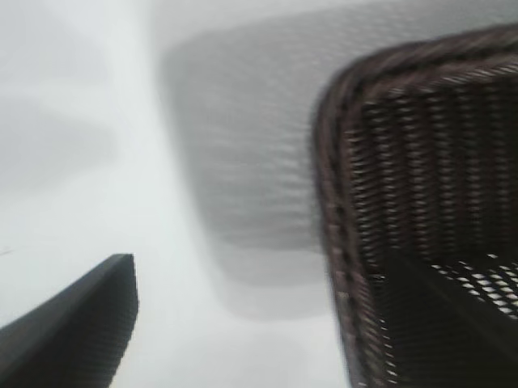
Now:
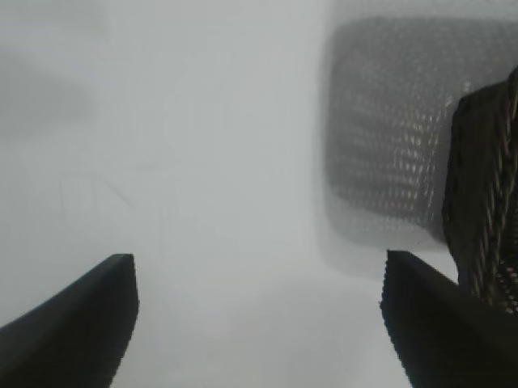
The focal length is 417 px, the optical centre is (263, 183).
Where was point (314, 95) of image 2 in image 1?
[164, 138]
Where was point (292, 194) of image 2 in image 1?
[168, 249]
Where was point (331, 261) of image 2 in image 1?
[230, 308]
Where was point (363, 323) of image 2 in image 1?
[281, 363]
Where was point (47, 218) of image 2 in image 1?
out of view
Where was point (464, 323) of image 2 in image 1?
on the gripper
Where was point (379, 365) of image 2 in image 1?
out of view
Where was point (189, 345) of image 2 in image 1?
out of view
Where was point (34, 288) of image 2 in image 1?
out of view
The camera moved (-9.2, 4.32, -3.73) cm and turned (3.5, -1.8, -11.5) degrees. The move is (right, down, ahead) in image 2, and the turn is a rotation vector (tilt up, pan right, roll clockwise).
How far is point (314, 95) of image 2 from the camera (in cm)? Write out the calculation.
In image 1: (164, 138)
Lens distortion: small
Without the rotation = (164, 138) rotated by (-3.5, 1.8, 11.5) degrees = (186, 146)
Parallax in x = 186 - 314 = -128 px
Pixels from centre = 186 - 263 = -77 px
Depth = (focal length * move right - pixels from centre * move ahead) / parallax = (417 * (-9.2) - (-77) * (-3.73)) / (-128) = (-3836.4 - 287.21) / (-128) = -4123.61 / (-128) = 32.2 cm
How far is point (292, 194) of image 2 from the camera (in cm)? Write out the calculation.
In image 1: (168, 249)
Lens distortion: small
Without the rotation = (168, 249) rotated by (-3.5, 1.8, 11.5) degrees = (167, 256)
Parallax in x = 167 - 292 = -125 px
Pixels from centre = 167 - 263 = -96 px
Depth = (focal length * move right - pixels from centre * move ahead) / parallax = (417 * (-9.2) - (-96) * (-3.73)) / (-125) = (-3836.4 - 358.08) / (-125) = -4194.48 / (-125) = 33.6 cm
